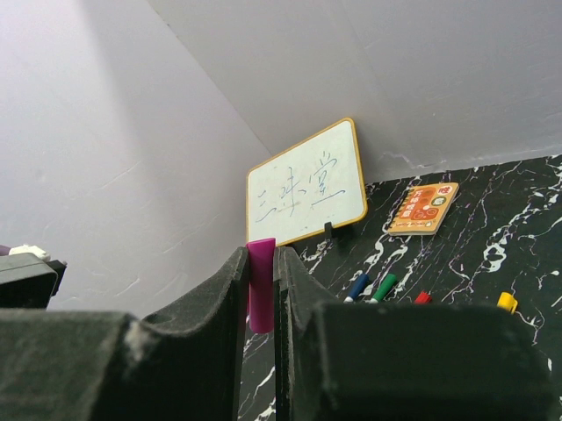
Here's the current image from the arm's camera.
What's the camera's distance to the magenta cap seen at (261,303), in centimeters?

14.7 centimeters

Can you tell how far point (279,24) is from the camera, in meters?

0.608 meters

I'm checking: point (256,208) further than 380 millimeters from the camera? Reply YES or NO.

YES

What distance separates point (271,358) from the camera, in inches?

19.3 inches

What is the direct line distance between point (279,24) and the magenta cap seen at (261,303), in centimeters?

59.3 centimeters

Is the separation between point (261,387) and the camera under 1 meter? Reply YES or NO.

YES

